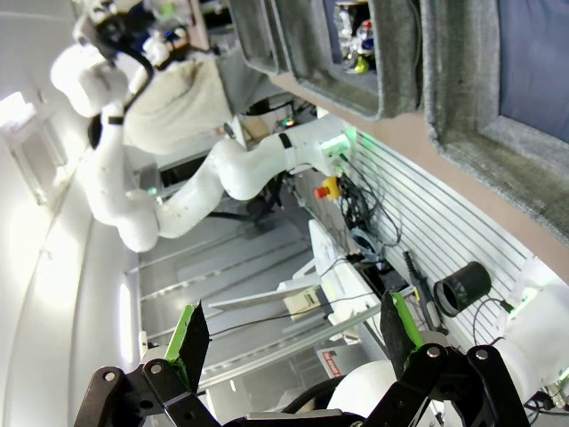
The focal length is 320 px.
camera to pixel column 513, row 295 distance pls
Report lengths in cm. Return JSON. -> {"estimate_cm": 47.5}
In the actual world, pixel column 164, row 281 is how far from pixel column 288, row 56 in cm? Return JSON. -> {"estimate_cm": 363.2}
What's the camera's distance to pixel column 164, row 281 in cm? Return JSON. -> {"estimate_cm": 371.8}
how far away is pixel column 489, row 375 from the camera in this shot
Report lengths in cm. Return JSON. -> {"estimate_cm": 7.6}
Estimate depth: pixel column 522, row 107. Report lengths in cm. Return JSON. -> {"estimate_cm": 23.3}
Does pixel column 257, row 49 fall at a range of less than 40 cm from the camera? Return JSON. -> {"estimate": false}
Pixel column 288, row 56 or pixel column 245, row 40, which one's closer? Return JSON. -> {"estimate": "pixel column 288, row 56"}
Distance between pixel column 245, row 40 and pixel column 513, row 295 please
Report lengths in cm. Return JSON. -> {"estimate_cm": 88.8}
